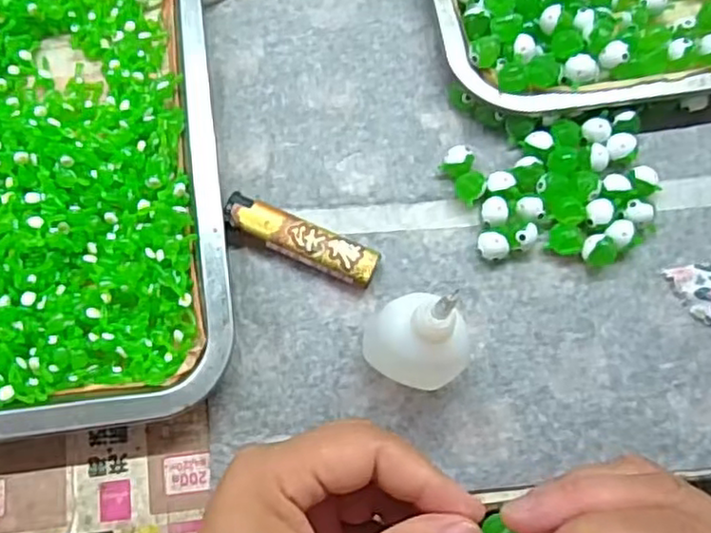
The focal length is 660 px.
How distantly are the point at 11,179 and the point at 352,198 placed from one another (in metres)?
0.17

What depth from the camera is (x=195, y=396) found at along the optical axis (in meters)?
0.29

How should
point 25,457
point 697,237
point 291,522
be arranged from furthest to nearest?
1. point 697,237
2. point 25,457
3. point 291,522

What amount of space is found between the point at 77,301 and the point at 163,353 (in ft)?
0.15

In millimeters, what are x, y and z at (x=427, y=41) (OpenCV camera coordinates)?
(39, -125, 367)

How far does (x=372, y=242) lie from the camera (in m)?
0.34

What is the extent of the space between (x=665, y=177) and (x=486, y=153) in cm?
9.2

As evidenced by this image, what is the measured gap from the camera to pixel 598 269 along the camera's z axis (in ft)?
1.11

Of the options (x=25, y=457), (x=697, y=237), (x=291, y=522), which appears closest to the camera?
(x=291, y=522)

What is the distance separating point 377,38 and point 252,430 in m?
0.22

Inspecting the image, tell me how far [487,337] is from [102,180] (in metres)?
0.20

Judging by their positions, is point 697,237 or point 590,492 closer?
point 590,492

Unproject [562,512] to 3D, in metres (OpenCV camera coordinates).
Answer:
(0.067, 0.080, 0.226)

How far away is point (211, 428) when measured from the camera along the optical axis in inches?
12.02

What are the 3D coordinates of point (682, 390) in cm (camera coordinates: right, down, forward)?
(15.2, 5.7, 32.6)

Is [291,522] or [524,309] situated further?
[524,309]

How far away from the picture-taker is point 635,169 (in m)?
0.34

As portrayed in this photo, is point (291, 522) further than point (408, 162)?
No

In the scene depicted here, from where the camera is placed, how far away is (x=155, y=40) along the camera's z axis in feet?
1.15

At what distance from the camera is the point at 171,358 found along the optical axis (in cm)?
30.0

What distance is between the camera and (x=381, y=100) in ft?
1.17

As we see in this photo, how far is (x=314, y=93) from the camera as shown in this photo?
1.167ft

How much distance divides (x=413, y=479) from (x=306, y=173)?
17.0cm
